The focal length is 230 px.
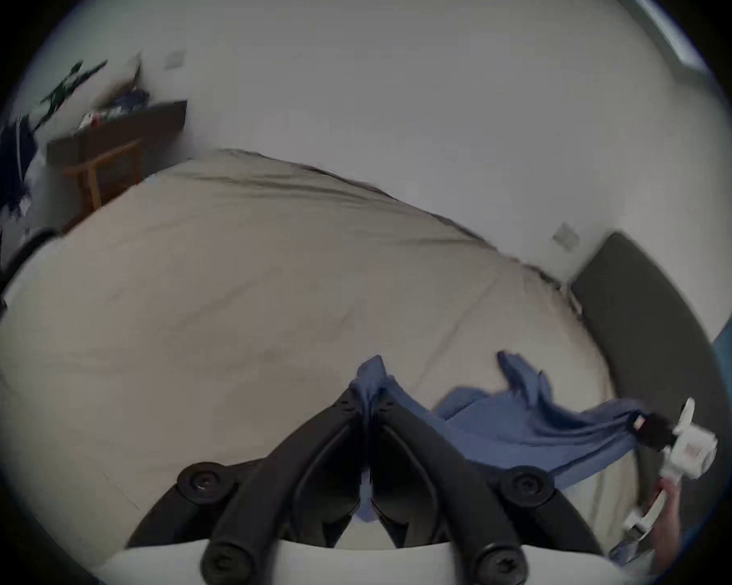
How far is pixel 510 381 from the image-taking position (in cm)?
38.9

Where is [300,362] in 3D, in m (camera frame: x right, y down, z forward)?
(-0.093, 0.099, 0.306)

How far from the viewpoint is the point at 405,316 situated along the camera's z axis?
0.439m

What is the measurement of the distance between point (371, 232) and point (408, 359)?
38.4 centimetres

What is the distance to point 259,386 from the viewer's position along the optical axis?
261 millimetres

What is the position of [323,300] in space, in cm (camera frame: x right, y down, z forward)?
(-7.5, 1.5, 40.1)

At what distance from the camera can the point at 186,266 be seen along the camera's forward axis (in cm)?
34.0

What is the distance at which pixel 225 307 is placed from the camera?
321 mm

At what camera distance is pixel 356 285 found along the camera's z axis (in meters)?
0.455

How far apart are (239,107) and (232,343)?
1.031 meters

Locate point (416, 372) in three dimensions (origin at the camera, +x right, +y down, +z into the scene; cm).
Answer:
(8.2, 13.1, 35.6)

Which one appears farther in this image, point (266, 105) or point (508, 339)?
point (266, 105)

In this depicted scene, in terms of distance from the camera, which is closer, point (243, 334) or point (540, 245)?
point (243, 334)

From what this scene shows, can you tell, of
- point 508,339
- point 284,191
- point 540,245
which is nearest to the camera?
point 508,339

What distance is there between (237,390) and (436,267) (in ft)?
1.806

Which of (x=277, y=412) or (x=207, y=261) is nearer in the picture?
(x=277, y=412)

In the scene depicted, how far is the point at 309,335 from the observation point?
13.46 inches

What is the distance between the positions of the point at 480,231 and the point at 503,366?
725 millimetres

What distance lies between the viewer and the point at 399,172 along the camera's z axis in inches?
32.85

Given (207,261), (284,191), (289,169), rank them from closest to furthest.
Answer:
(207,261)
(284,191)
(289,169)

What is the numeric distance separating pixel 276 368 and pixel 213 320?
0.127 m

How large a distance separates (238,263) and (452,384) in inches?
17.56

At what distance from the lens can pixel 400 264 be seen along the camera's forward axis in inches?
22.20
